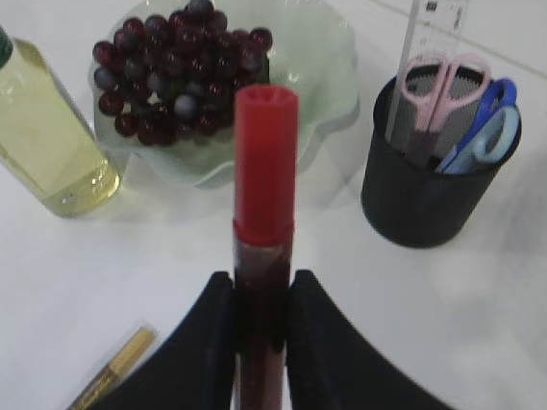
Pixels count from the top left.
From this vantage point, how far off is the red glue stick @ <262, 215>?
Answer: I'd say 3.9in.
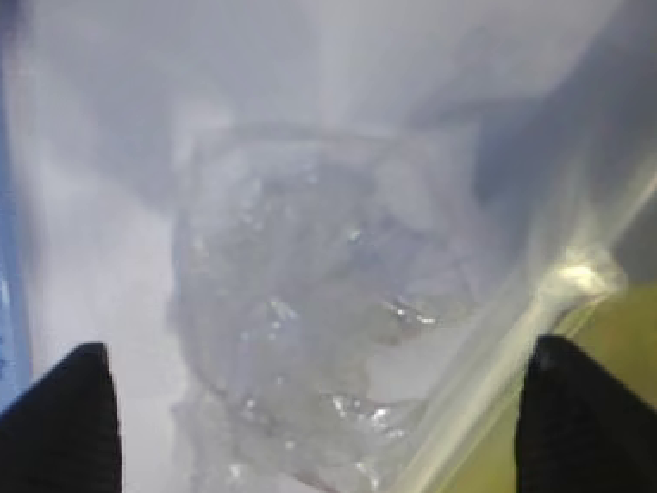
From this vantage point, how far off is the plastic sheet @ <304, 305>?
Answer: I'd say 6.7in.
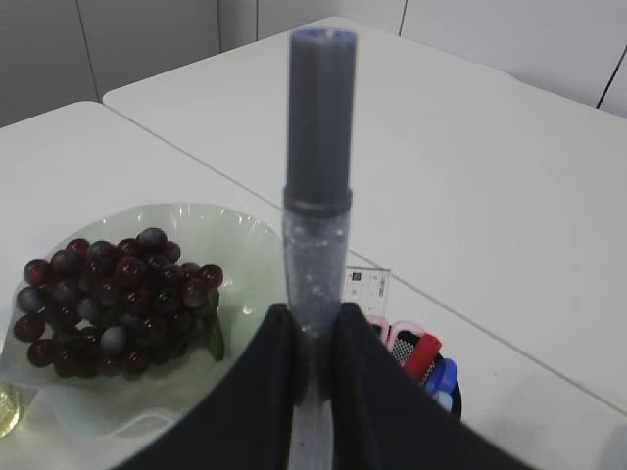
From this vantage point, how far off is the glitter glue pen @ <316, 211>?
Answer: I'd say 3.7in.
